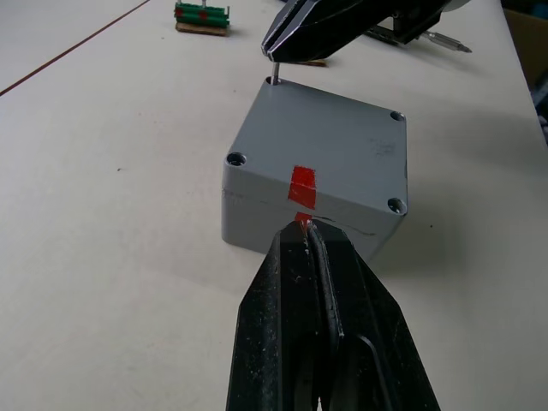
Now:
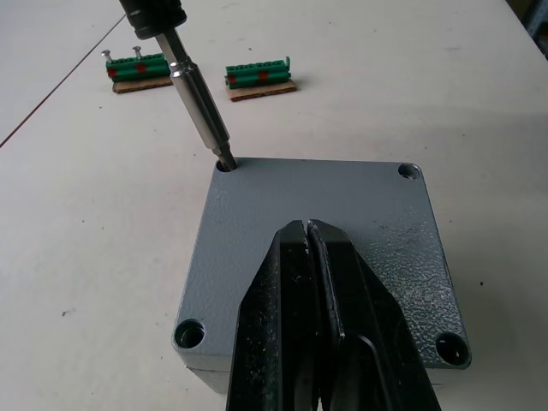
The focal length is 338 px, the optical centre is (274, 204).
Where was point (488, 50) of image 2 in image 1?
[486, 76]
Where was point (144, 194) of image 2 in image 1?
[190, 108]
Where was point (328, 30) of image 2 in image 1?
hidden
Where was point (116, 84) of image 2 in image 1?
[178, 23]
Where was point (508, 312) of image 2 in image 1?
[444, 246]
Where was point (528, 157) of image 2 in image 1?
[492, 157]
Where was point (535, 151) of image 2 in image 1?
[498, 154]
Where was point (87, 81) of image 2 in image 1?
[154, 16]
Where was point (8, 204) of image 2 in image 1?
[81, 88]
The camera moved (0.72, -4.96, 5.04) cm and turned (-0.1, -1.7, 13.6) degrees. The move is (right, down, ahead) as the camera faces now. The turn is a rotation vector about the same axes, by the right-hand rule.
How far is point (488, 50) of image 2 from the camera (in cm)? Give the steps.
In image 1: (486, 76)
Lens distortion: small
Corrected for the turn = (486, 76) rotated by (0.1, 1.7, -13.6) degrees = (463, 25)
Parallax in x = 463 - 488 = -25 px
Pixels from centre = 463 - 274 = 189 px
Depth = (focal length × move right - pixels from centre × move ahead) / parallax = (338 × 0.72 - 189 × 5.04) / (-25) = (243.36 - 952.56) / (-25) = -709.2 / (-25) = 28.4 cm
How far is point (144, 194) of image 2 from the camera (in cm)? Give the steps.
In image 1: (190, 108)
Lens distortion: small
Corrected for the turn = (190, 108) rotated by (0.1, 1.7, -13.6) degrees = (180, 129)
Parallax in y = 129 - 194 = -65 px
Pixels from centre = 129 - 204 = -75 px
Depth = (focal length × move down - pixels from centre × move ahead) / parallax = (338 × (-4.96) - (-75) × 5.04) / (-65) = (-1676.48 - (-378)) / (-65) = -1298.48 / (-65) = 20.0 cm
